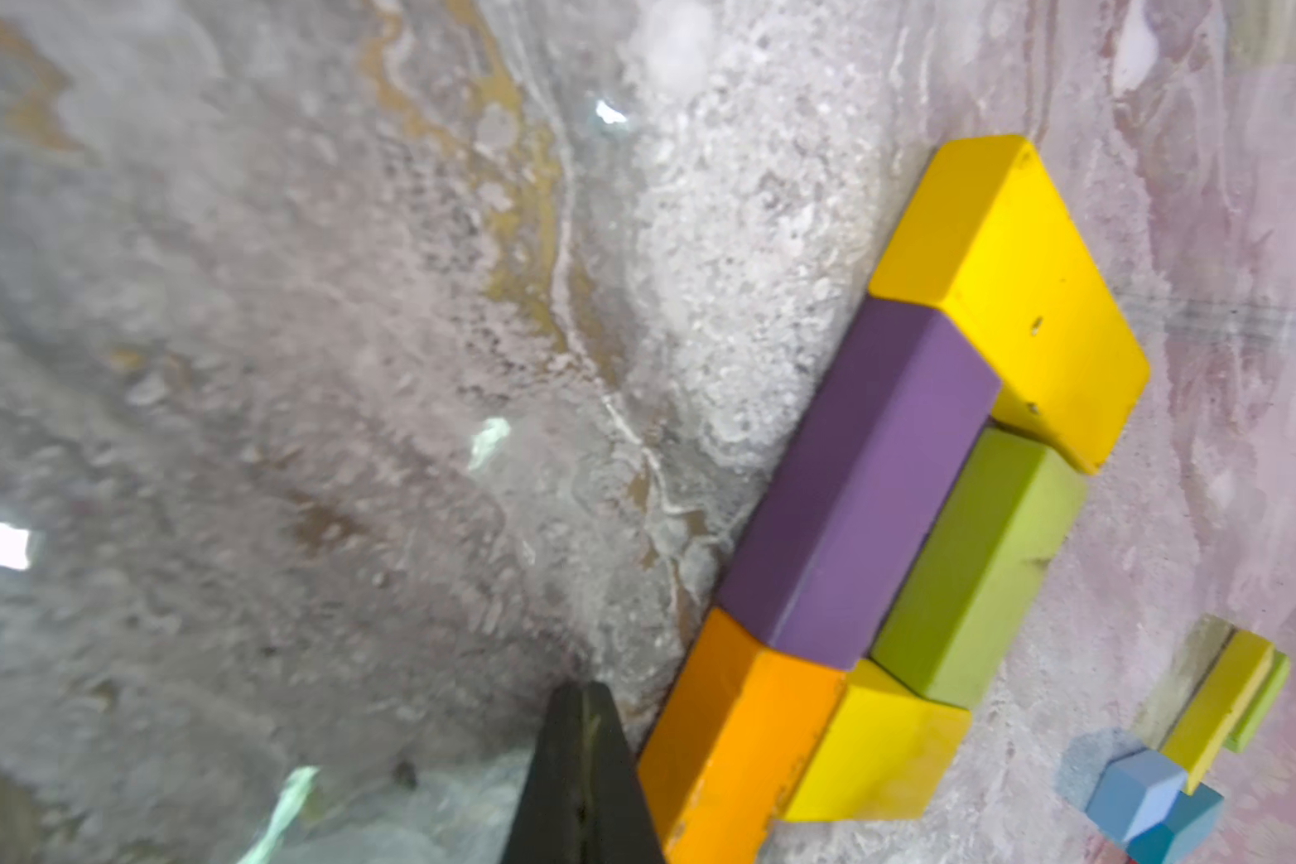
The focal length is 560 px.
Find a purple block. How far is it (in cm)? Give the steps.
Position in the image: (905, 396)
Opposite edges: (776, 648), (946, 318)
Size in the image = √((946 − 776)² + (648 − 318)²) = 371 px
True size ≈ 5.9 cm
Distance = focal length × true size / size in the image = 560 × 5.9 / 371 = 8.9 cm
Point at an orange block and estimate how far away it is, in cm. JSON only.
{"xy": [750, 707], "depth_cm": 9.7}
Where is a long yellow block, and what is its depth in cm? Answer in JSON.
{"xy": [1220, 703], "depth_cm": 30.8}
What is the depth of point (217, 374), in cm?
6.1
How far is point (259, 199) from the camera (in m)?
0.058
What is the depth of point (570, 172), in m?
0.073
